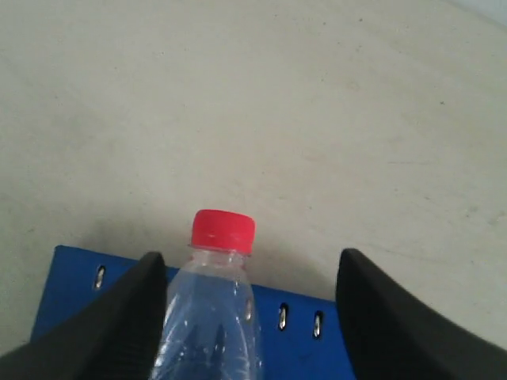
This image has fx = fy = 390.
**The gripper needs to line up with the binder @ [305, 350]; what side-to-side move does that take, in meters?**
Right by 0.030 m

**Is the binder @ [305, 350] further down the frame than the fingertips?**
Yes

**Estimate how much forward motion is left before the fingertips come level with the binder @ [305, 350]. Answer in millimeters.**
Approximately 66 mm

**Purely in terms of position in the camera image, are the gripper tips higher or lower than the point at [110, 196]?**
Lower

